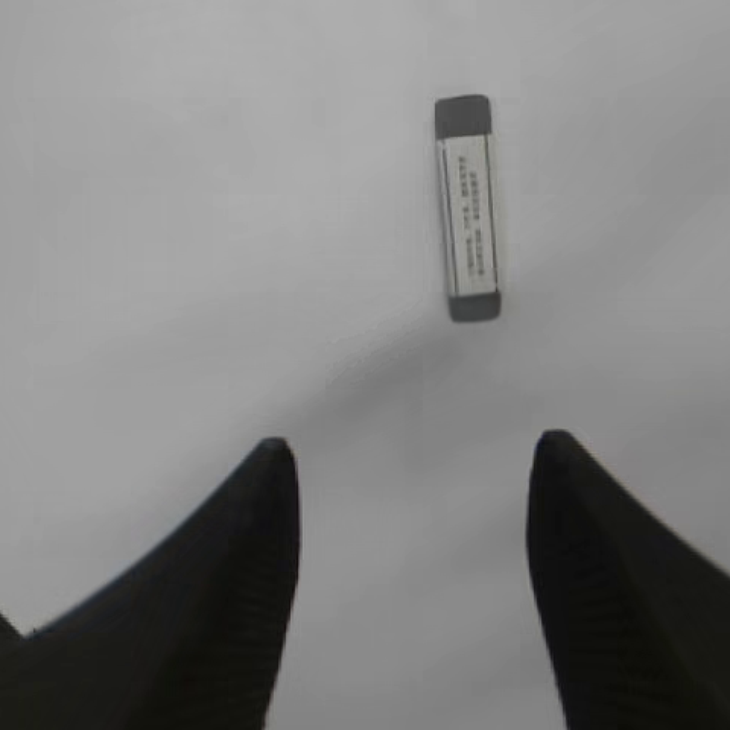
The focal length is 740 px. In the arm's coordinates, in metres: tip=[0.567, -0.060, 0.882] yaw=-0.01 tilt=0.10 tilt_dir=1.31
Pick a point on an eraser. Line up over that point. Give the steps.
Eraser: at (469, 207)
Where the gripper would land: (403, 312)
Error right in the image ≈ 0.018 m
Error up in the image ≈ 0.031 m
Image right, in the arm's axes = (cos(yaw), sin(yaw)) = (cos(-0.01), sin(-0.01)) = (1.000, -0.010)
Image up, in the arm's axes = (-sin(yaw), cos(yaw)) = (0.010, 1.000)
Move = error right × image right + error up × image up = 0.018 × (1.000, -0.010) + 0.031 × (0.010, 1.000) = (0.018, 0.031) m
Goal = tip + move = (0.567, -0.060) + (0.018, 0.031) = (0.585, -0.029) m
Distance to move = √(0.018² + 0.031²) = 0.036 m
Lined up before the move (within 0.02 m)? 0.036 ≥ 0.02, so no
